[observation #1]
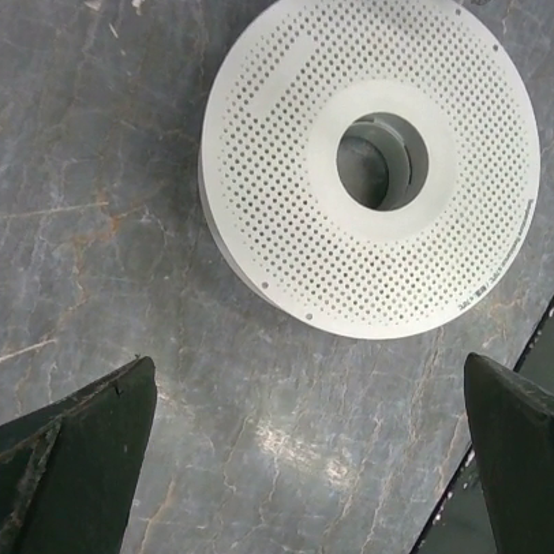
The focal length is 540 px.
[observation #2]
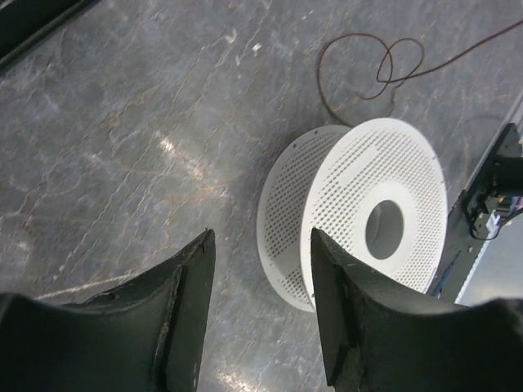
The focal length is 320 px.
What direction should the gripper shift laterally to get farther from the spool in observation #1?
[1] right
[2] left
2
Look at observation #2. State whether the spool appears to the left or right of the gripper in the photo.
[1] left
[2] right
2
